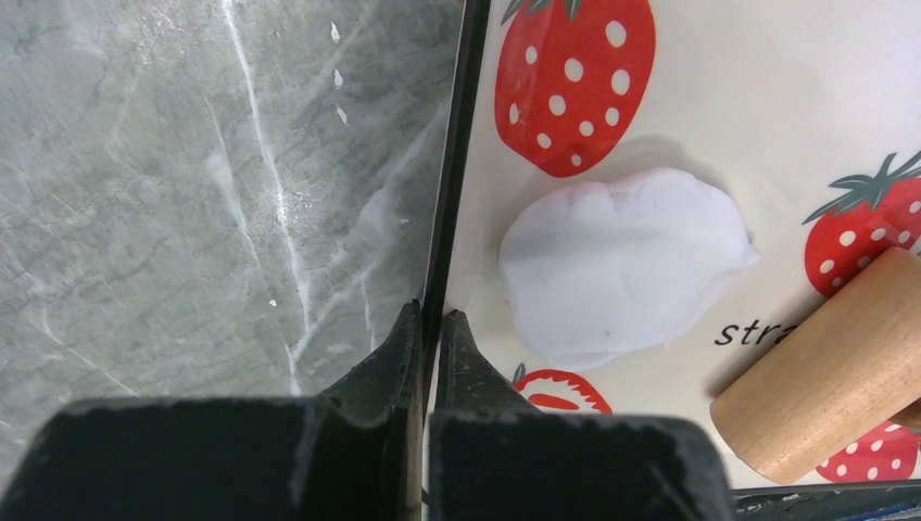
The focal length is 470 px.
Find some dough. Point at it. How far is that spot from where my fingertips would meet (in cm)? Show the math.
Where the fingertips would meet: pixel (440, 318), depth ≈ 14.9 cm
Dough: pixel (625, 252), depth ≈ 14.6 cm
Ahead = object depth - fingertip depth = 14.6 - 14.9 = -0.3 cm
Right of the fingertips ≈ 5.8 cm
Down from the fingertips ≈ -2.1 cm
Straight-line distance = √(ahead² + right² + down²) = √((-0.3)² + 5.8² + (-2.1)²) = 6.2 cm
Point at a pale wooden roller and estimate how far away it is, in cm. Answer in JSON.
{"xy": [835, 379], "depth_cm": 16.7}
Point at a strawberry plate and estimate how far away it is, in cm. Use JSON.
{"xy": [753, 94], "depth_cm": 12.9}
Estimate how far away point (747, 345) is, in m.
0.189
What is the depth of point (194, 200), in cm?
12.8
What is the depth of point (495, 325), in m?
0.165
